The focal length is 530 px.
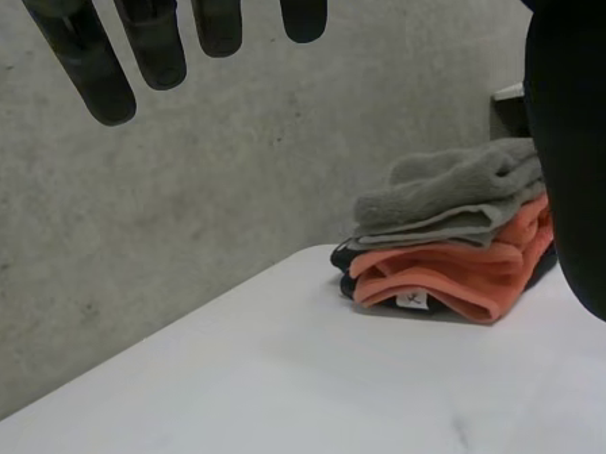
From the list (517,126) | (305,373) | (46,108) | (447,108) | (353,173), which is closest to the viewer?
(305,373)

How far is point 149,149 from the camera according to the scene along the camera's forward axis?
78.6 cm

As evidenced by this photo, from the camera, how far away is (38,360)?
2.185 feet

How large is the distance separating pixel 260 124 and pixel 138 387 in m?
0.508

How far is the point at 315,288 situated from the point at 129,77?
40.5 cm

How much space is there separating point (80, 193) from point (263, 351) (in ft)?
1.058

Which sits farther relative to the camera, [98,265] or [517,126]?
[517,126]

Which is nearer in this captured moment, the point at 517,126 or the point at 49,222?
the point at 49,222

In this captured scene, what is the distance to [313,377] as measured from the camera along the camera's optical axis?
537 mm

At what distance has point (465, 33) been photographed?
156.8cm

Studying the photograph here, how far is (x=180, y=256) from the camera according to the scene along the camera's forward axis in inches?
32.40

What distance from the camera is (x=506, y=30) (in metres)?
1.803

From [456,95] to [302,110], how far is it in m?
0.676

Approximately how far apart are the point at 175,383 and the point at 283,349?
0.422 feet

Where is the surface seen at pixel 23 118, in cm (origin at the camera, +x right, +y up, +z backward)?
(-34.1, 13.3, -65.8)

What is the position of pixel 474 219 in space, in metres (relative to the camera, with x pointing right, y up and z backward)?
(0.180, 0.008, -0.554)

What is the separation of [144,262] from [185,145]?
0.194 m

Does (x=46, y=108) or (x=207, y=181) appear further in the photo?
(x=207, y=181)

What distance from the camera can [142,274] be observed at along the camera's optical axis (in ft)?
2.544

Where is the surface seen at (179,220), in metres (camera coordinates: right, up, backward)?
(-0.189, 0.009, -0.822)

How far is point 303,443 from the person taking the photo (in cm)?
43.8

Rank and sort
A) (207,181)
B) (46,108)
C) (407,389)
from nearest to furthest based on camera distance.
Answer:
(407,389), (46,108), (207,181)

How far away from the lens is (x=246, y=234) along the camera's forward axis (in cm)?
92.2
